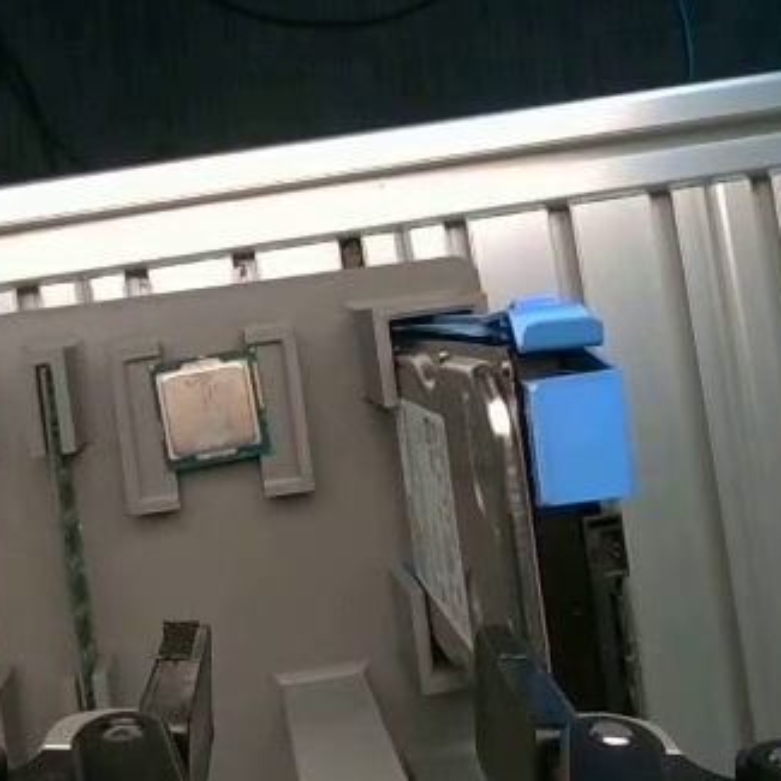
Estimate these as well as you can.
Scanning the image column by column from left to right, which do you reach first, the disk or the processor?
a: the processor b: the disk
a
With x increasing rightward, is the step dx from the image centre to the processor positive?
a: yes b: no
b
